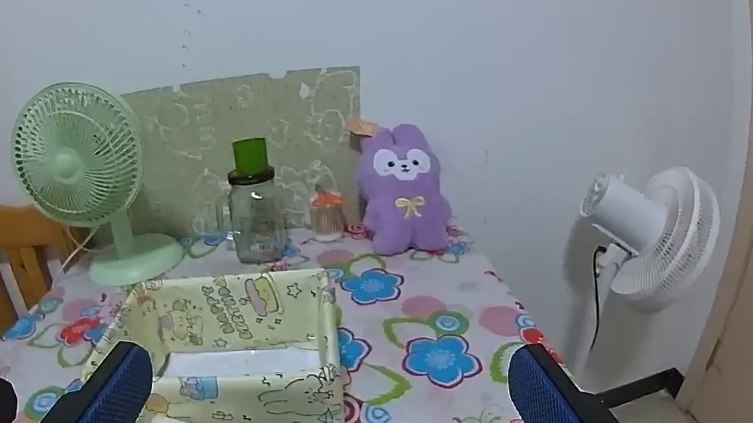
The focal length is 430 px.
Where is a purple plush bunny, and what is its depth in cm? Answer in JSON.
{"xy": [397, 173], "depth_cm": 65.0}
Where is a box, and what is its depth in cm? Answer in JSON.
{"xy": [293, 408], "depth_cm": 27.9}
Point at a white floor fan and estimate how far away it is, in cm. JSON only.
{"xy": [663, 232], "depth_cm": 58.4}
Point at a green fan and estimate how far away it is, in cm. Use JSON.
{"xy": [77, 145], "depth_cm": 49.1}
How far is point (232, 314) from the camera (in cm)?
41.5
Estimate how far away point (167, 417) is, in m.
0.28
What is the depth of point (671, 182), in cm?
60.9
